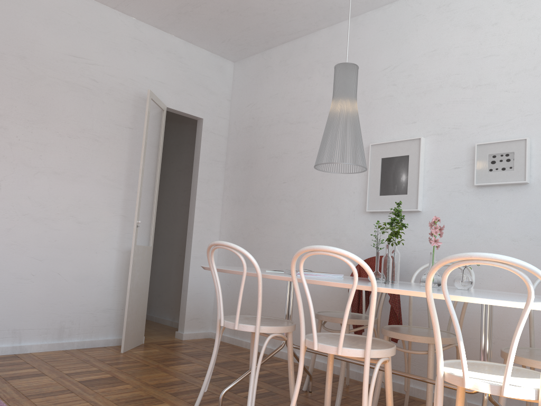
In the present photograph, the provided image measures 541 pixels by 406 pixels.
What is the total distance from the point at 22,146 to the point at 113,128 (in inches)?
30.0

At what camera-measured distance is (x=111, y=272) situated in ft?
13.3

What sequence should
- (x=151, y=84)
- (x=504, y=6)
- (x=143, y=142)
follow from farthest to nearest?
(x=151, y=84), (x=143, y=142), (x=504, y=6)

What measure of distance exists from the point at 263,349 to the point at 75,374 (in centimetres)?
153

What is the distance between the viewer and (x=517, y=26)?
2.97 meters

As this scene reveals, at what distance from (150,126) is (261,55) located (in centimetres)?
142

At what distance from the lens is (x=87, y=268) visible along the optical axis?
3899mm

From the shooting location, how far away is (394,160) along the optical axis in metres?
3.43

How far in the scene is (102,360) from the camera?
3501 mm

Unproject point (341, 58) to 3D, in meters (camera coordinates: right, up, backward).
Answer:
(0.60, 1.29, -3.98)

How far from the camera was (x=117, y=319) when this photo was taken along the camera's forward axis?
4073 mm

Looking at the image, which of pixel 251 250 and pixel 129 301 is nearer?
pixel 129 301

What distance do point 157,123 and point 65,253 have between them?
54.4 inches

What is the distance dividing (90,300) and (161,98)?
1.94m

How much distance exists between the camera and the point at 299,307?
2.06 m

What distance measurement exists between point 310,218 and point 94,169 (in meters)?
1.87

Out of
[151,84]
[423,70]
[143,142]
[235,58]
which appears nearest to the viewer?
[423,70]

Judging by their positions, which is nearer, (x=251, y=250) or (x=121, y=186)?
(x=121, y=186)

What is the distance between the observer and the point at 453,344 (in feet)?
7.98

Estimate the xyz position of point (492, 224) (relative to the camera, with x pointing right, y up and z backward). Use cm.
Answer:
(139, -9, -293)

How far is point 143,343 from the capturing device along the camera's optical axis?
4209 millimetres

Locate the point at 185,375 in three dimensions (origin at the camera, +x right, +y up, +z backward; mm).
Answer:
(-588, -1139, -3246)

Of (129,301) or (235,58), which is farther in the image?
(235,58)
